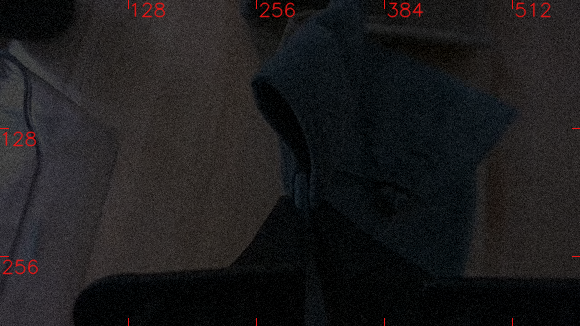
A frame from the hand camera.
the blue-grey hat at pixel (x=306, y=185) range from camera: 3.8 inches
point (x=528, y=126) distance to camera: 10.9 inches
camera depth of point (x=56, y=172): 10.7 inches
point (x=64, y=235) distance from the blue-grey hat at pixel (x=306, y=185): 10.6 inches
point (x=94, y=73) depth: 11.6 inches
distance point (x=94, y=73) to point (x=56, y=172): 4.1 inches
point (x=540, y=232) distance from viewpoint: 10.2 inches
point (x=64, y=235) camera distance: 10.2 inches
